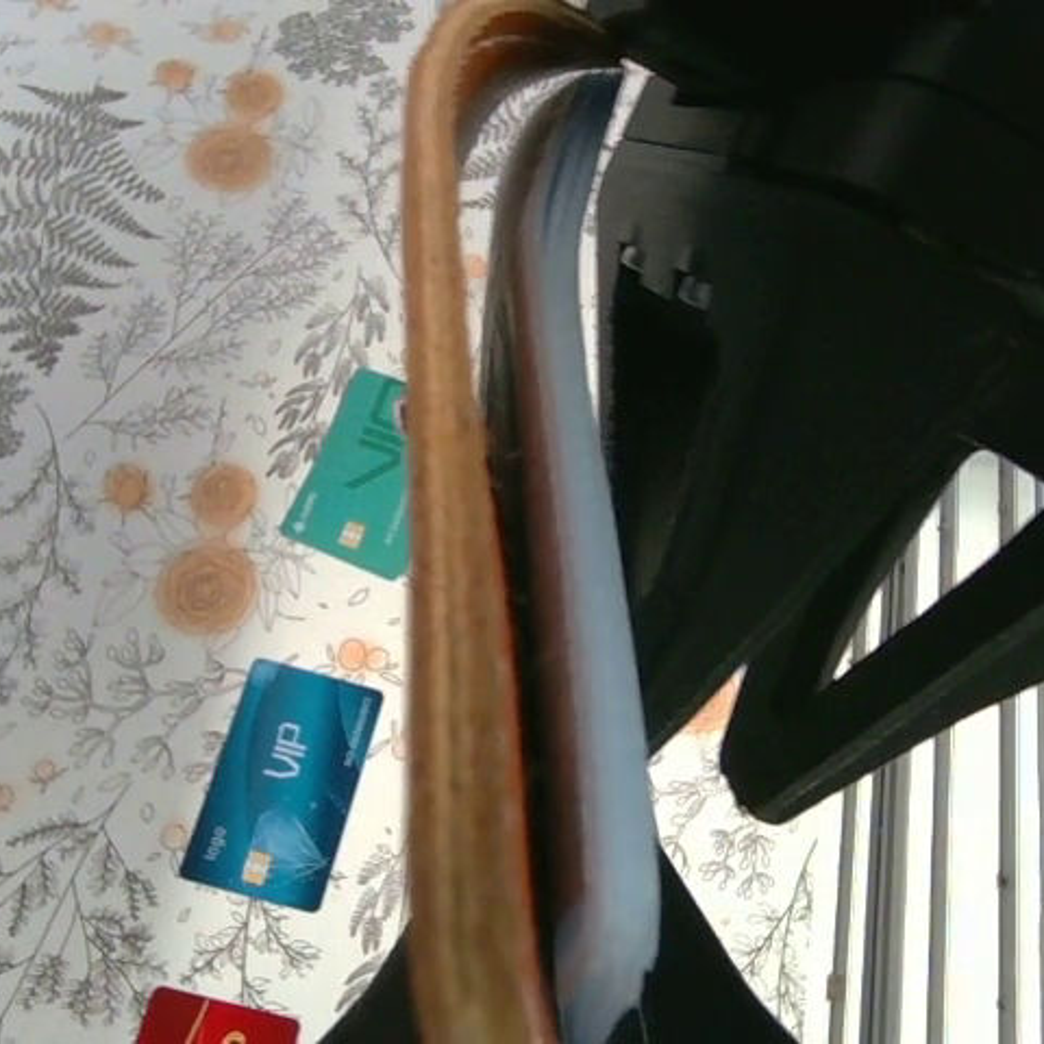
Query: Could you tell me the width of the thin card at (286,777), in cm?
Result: 5.1
